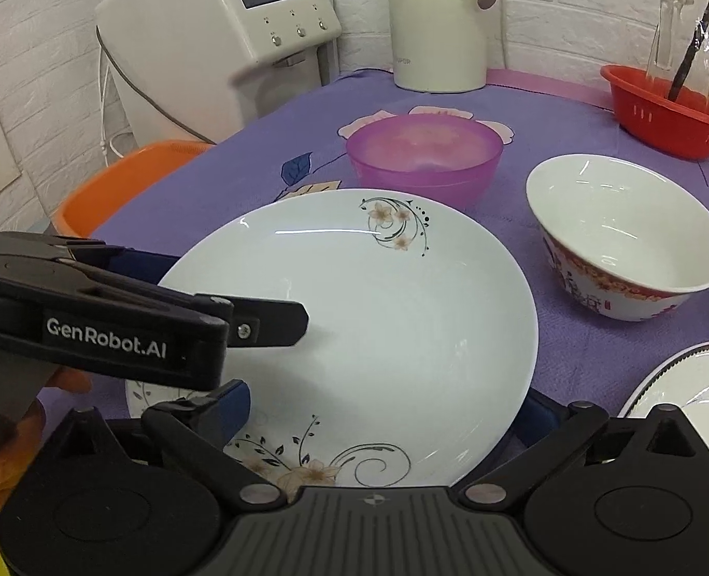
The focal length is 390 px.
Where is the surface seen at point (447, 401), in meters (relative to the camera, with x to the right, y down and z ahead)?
(0.032, 0.040, 0.129)

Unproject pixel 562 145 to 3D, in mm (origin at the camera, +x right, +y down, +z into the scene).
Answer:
(187, -130, 298)

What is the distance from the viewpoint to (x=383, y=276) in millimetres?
171

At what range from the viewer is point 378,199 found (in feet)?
0.582

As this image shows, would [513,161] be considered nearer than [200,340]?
No

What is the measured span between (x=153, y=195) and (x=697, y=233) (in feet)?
1.348

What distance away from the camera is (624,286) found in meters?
0.121

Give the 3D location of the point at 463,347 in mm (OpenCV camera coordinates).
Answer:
(40, 22, 138)

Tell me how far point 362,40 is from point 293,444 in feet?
2.091

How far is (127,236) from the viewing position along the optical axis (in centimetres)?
27.6

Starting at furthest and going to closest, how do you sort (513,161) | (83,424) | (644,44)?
(644,44) → (513,161) → (83,424)

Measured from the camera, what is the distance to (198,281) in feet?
0.553

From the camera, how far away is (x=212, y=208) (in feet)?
0.926

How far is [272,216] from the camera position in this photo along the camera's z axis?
183 mm

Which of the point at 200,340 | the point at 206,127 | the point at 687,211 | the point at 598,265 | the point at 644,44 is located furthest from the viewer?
the point at 206,127

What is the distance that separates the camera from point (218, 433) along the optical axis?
98mm

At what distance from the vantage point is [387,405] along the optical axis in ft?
0.448

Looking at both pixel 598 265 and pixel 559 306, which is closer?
pixel 598 265

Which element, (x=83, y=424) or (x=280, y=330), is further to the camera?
(x=280, y=330)

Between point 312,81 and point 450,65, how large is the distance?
1.005 ft

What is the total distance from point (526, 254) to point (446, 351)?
3.81 inches

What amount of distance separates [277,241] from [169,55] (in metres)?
0.530

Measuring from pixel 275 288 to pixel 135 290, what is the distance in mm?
77
